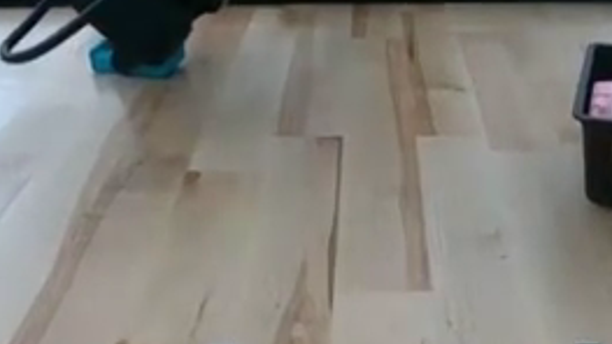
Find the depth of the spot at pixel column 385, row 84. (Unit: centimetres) 54.6 centimetres
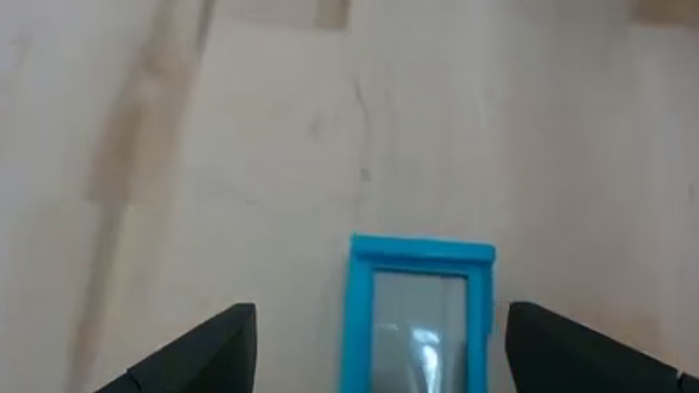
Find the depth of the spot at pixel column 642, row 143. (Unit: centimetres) 16.4 centimetres
